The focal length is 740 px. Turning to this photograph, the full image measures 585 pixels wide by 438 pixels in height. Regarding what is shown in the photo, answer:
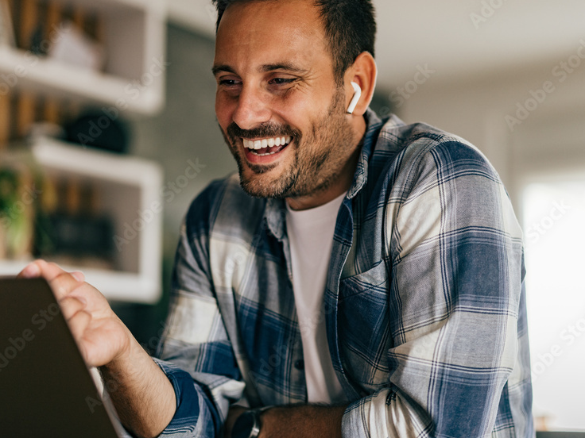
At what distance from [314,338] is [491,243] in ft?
1.28

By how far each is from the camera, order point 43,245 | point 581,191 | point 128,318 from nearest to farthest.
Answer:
point 43,245, point 128,318, point 581,191

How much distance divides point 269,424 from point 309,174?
1.46 ft

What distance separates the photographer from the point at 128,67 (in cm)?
311

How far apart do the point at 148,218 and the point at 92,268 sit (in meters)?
0.31

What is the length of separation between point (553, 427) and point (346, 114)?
12.0 feet

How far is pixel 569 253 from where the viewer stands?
4453 millimetres

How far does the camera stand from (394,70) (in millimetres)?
4706

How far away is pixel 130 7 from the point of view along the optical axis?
309 centimetres

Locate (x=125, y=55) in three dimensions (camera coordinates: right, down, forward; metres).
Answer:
(-0.69, -0.68, 3.13)

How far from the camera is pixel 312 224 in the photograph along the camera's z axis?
1.37 m

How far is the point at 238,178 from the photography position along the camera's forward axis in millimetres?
1489

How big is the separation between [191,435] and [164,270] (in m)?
2.51

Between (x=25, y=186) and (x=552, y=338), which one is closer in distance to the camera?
(x=25, y=186)

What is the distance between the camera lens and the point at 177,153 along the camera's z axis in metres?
3.71

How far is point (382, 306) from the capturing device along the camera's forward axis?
1113mm

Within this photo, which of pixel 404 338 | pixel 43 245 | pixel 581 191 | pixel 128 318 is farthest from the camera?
pixel 581 191

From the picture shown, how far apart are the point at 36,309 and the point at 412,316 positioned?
546mm

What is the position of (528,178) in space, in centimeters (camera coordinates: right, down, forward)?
(152, -27, 474)

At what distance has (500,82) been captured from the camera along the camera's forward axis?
481 cm

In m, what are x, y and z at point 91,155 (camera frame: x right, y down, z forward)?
(-0.77, -0.25, 2.91)

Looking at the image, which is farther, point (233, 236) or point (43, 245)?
point (43, 245)
